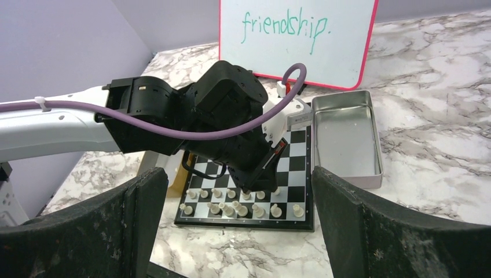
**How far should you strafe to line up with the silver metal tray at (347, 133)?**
Right by 20.8 centimetres.

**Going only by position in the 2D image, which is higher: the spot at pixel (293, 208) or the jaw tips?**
The jaw tips.

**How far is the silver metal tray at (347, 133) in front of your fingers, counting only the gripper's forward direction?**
About 25.3 centimetres.

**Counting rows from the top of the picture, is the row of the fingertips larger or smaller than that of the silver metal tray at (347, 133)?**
Larger.

